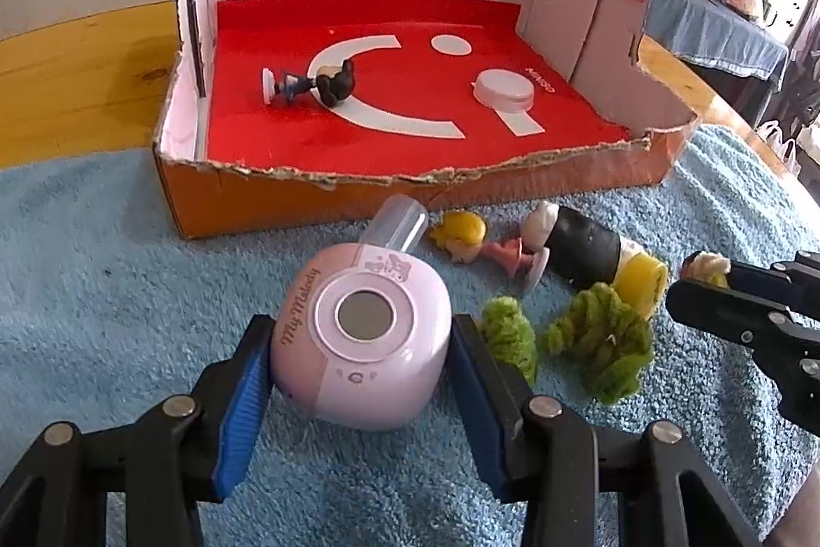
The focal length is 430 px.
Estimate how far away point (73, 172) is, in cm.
18.8
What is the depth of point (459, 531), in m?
0.104
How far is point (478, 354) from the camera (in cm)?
9.7
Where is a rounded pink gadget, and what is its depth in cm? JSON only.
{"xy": [361, 354], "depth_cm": 9.8}
